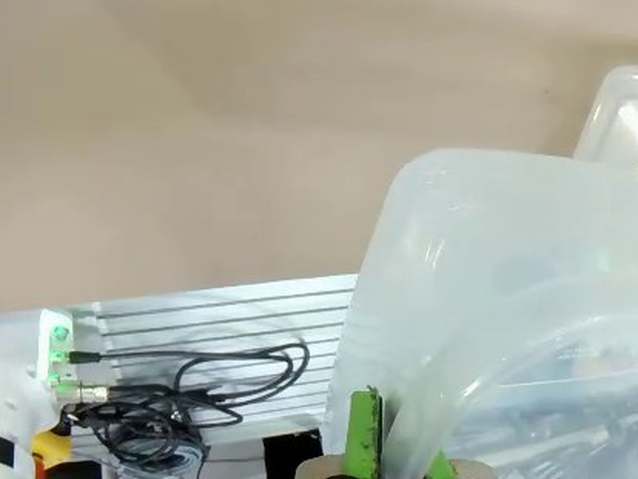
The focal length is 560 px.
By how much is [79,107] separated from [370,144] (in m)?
0.174

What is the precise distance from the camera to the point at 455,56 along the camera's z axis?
31.2 cm

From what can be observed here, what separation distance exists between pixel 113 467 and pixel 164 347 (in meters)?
0.262

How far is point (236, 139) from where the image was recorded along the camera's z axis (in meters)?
0.318

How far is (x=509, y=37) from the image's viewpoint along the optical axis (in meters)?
0.308

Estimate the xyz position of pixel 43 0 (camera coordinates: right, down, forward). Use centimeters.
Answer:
(-13.6, -12.0, 23.6)

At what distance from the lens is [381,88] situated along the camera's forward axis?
0.317m

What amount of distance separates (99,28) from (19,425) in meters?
0.362

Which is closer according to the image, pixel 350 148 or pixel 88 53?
pixel 88 53

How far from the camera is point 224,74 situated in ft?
0.950

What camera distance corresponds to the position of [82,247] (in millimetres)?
342

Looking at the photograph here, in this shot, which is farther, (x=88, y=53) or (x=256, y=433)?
(x=256, y=433)

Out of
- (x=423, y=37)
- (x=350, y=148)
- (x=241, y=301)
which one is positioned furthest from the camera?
(x=241, y=301)

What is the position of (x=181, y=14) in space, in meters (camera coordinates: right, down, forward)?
(-0.070, -0.114, 0.262)

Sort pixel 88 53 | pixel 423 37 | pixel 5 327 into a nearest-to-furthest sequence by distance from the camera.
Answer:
pixel 88 53 < pixel 423 37 < pixel 5 327

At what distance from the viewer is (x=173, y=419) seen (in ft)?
2.263

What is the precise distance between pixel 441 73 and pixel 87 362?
0.464m

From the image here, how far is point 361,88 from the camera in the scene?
1.031 feet

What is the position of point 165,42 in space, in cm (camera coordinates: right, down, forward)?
(-7.9, -10.2, 26.9)

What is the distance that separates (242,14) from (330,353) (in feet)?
1.705

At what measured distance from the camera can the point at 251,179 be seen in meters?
0.341

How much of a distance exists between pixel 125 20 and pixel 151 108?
0.053 metres

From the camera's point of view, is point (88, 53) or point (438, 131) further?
point (438, 131)
